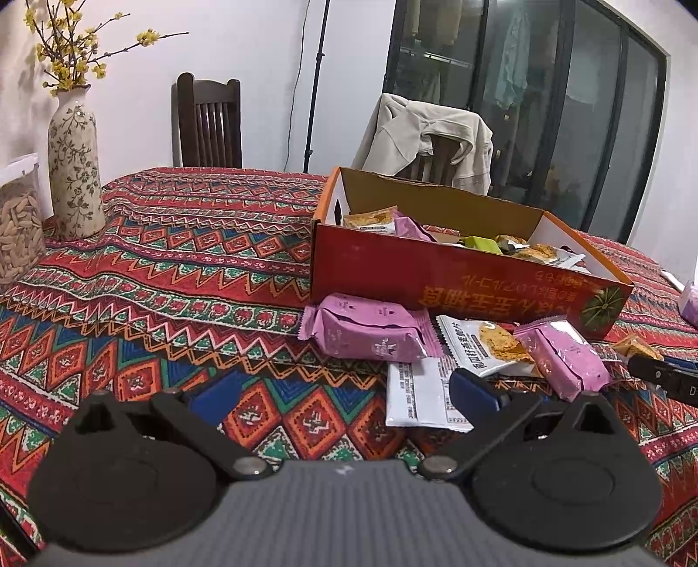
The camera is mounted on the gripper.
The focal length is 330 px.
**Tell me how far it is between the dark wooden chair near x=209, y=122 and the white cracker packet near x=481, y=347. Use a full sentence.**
The distance separating the dark wooden chair near x=209, y=122 and the white cracker packet near x=481, y=347 is roughly 36.3 inches.

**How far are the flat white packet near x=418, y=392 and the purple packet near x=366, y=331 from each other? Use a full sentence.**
As the crow flies, the flat white packet near x=418, y=392 to the purple packet near x=366, y=331 is 1.9 inches.

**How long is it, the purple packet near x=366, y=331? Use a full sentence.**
Measured along its longest side, the purple packet near x=366, y=331 is about 3.6 inches.

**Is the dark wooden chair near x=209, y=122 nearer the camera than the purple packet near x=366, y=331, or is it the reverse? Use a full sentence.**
Between the dark wooden chair near x=209, y=122 and the purple packet near x=366, y=331, the one more in the foreground is the purple packet.

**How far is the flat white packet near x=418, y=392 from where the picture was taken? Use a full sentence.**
The camera is separated from the flat white packet near x=418, y=392 by 7.2 inches.

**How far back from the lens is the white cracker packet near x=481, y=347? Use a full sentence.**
The distance between the camera and the white cracker packet near x=481, y=347 comes out to 8.8 inches.

